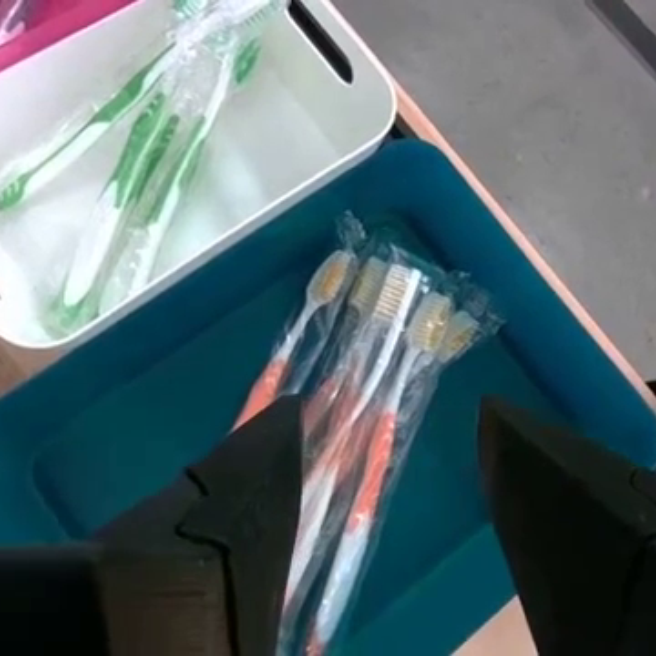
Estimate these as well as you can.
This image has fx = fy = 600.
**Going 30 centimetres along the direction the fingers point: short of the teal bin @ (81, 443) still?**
Nope

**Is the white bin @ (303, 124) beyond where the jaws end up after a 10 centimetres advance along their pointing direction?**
Yep

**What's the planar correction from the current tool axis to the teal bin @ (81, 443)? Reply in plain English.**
14.1 centimetres to the left and 10.0 centimetres down to line up with the teal bin @ (81, 443).

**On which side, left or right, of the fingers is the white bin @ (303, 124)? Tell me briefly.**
The white bin @ (303, 124)? left.

